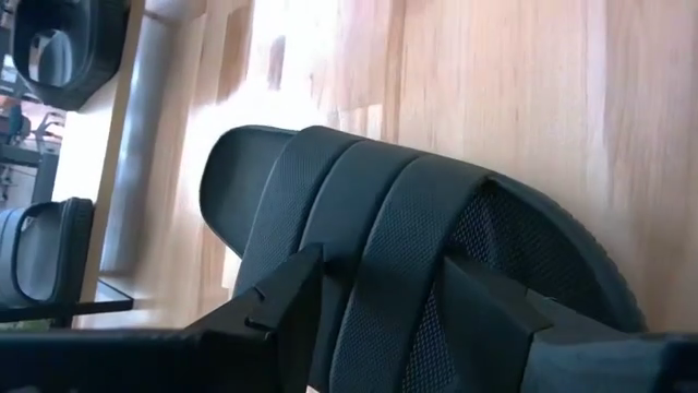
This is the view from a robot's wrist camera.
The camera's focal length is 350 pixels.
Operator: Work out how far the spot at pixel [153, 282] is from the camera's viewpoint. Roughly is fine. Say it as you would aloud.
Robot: Fourteen inches
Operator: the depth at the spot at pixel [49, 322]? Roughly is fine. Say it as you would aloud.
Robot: Twelve inches
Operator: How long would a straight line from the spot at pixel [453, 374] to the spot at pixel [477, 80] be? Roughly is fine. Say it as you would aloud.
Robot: Five inches
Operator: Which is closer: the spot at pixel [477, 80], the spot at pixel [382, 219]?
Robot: The spot at pixel [382, 219]
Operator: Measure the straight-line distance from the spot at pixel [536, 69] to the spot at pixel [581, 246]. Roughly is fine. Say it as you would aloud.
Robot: Three inches
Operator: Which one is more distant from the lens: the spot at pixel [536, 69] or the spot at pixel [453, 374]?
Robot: The spot at pixel [536, 69]
